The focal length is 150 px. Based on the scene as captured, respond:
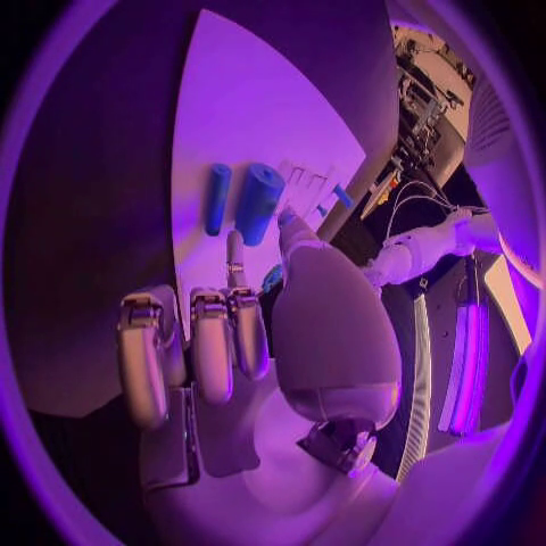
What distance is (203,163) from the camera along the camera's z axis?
0.298ft

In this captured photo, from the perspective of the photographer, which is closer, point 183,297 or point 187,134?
point 187,134

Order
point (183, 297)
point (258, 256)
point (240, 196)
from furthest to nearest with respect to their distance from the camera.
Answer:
point (258, 256), point (183, 297), point (240, 196)

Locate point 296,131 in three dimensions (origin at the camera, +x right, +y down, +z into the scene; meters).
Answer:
(0.026, -0.109, 0.122)

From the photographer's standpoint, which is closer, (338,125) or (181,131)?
(181,131)

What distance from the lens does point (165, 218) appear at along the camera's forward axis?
0.101m

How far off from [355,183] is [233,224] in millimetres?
389

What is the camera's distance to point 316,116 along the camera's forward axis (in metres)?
0.121

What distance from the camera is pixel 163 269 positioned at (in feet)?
0.430

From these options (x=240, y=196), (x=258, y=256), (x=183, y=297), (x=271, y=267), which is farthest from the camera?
(x=271, y=267)

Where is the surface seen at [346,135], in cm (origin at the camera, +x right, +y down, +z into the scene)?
(11.4, -16.2, 17.5)

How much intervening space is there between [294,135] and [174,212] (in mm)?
121

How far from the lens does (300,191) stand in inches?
7.00

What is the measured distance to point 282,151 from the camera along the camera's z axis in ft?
0.433

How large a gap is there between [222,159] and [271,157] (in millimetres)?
51

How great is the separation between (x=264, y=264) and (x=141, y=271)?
23.2cm

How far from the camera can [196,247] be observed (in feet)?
0.471

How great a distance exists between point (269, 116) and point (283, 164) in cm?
5.2

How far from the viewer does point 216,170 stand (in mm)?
92

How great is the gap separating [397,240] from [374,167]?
0.734 feet

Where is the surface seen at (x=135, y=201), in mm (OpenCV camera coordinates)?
(-87, -38, 74)

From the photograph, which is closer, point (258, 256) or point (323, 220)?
point (258, 256)

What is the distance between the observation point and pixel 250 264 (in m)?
0.269
